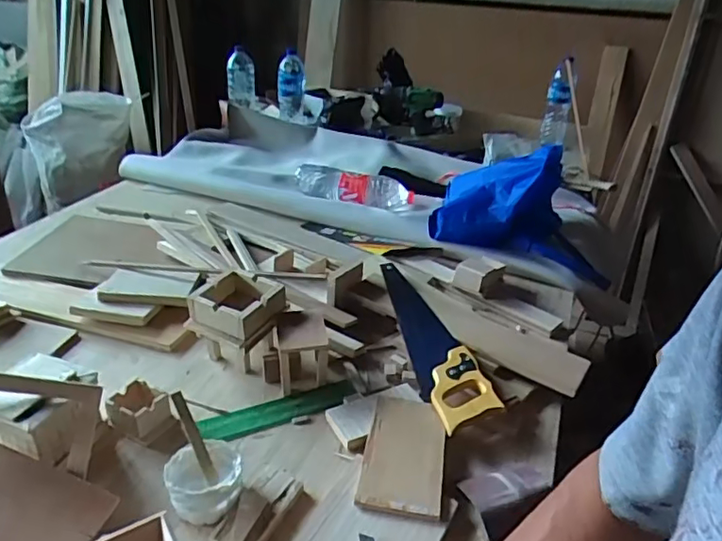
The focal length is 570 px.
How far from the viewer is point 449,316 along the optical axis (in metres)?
1.034

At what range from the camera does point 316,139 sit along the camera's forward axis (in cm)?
192.3

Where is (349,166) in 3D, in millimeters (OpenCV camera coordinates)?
(-39, -356, 1938)

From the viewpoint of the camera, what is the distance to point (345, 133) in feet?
6.175

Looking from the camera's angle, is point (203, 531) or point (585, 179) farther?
point (585, 179)

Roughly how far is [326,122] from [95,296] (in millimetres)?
1133

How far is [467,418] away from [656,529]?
437 mm

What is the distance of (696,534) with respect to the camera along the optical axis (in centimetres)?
21.4

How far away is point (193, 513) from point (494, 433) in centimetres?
42.7

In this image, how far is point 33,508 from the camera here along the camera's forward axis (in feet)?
2.108

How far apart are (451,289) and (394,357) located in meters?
0.254

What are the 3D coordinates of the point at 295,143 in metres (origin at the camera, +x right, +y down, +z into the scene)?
(-0.220, -0.429, 1.919)

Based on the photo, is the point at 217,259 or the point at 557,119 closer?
the point at 217,259

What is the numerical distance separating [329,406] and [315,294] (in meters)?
0.252

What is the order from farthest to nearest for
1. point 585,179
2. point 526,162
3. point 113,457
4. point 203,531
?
point 585,179 > point 526,162 > point 113,457 > point 203,531

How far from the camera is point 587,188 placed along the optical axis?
1704mm

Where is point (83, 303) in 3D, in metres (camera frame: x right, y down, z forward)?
(-0.492, 0.058, 1.007)

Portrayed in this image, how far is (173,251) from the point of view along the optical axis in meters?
1.213

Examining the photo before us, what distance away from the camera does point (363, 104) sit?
7.038 ft

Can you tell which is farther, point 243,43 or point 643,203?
point 643,203

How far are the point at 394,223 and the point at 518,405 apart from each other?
0.650 meters

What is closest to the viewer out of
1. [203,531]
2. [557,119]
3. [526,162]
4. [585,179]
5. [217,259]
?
[203,531]

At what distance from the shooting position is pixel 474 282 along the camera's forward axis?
1.130m
